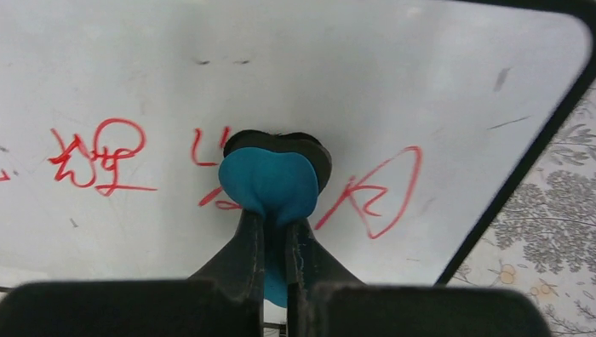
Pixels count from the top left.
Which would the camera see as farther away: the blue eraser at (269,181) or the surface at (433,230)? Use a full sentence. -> Depth comparison of the blue eraser at (269,181) and the surface at (433,230): the farther is the surface at (433,230).
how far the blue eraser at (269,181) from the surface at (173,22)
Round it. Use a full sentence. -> A straight line from the blue eraser at (269,181) to the surface at (173,22) would be 6 cm long.
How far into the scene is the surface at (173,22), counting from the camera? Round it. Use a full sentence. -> The camera sees the surface at (173,22) at a depth of 11 cm.
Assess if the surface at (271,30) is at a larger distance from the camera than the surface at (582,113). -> No
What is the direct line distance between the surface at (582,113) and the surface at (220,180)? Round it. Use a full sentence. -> Measured in 3D, the distance from the surface at (582,113) to the surface at (220,180) is 33 cm.
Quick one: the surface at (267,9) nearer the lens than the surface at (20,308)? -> No
